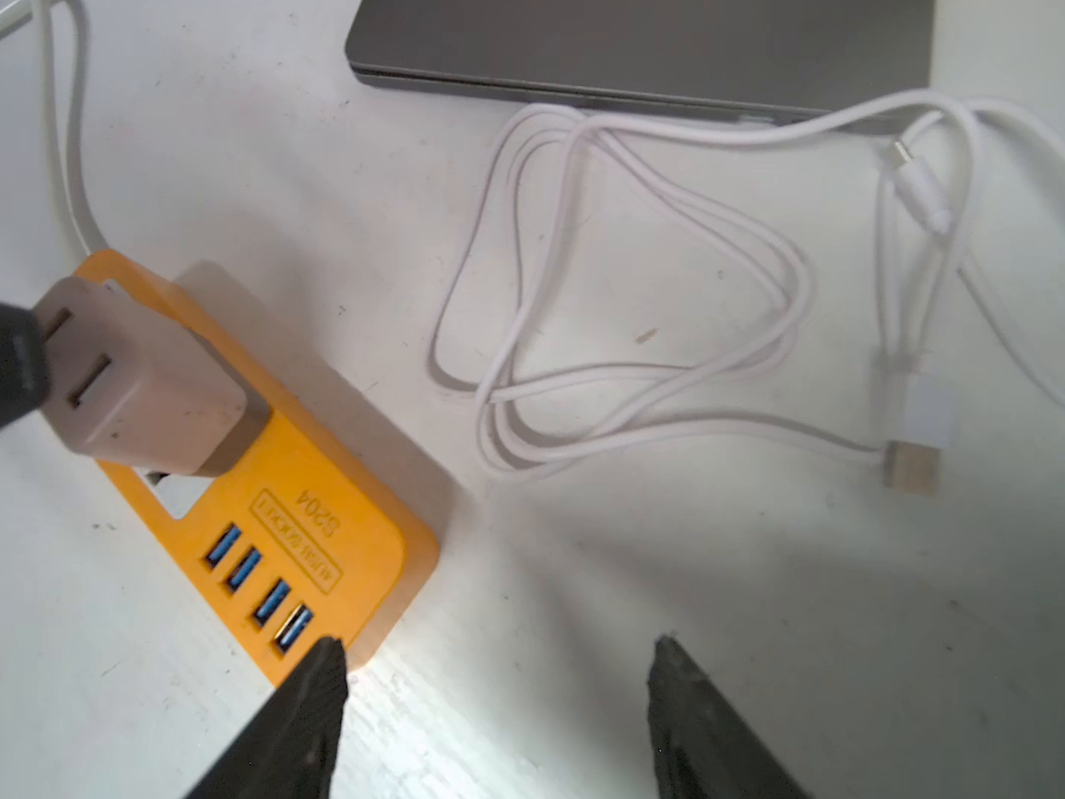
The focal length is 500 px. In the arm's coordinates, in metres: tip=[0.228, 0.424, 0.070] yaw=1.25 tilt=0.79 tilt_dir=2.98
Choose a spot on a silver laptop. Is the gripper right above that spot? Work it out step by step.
Silver laptop: pixel (773, 28)
Where the gripper would land: (520, 625)
Gap right in the picture ~ 0.093 m
Gap up in the picture ~ 0.186 m
Picture right, in the arm's axes = (cos(yaw), sin(yaw)) = (cos(1.25), sin(1.25)) = (0.315, 0.949)
Picture up, in the arm's axes = (-sin(yaw), cos(yaw)) = (-0.949, 0.315)
Move = gap right * picture right + gap up * picture up = 0.093 * (0.315, 0.949) + 0.186 * (-0.949, 0.315) = (-0.147, 0.147) m
Target = tip + move = (0.228, 0.424) + (-0.147, 0.147) = (0.081, 0.571) m
Length of the move = sqrt((-0.147)**2 + 0.147**2) = 0.208 m
Lined up (within 0.02 m)? 0.208 >= 0.02, so no
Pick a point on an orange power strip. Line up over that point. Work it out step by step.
Orange power strip: pixel (303, 551)
Where the gripper would land: (520, 625)
Gap right in the picture ~ -0.056 m
Gap up in the picture ~ 0.018 m
Picture right, in the arm's axes = (cos(yaw), sin(yaw)) = (cos(1.25), sin(1.25)) = (0.315, 0.949)
Picture up, in the arm's axes = (-sin(yaw), cos(yaw)) = (-0.949, 0.315)
Move = gap right * picture right + gap up * picture up = -0.056 * (0.315, 0.949) + 0.018 * (-0.949, 0.315) = (-0.035, -0.047) m
Target = tip + move = (0.228, 0.424) + (-0.035, -0.047) = (0.193, 0.377) m
Length of the move = sqrt((-0.035)**2 + (-0.047)**2) = 0.059 m
Lined up before moving (within 0.02 m)? 0.059 >= 0.02, so no
